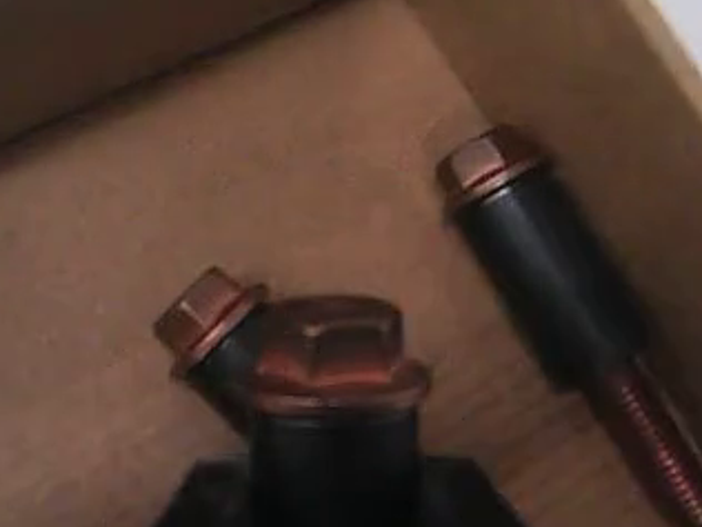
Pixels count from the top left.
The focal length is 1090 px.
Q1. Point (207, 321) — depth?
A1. 6.6 inches

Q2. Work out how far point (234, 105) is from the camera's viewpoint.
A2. 7.6 inches

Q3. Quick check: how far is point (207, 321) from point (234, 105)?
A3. 1.8 inches

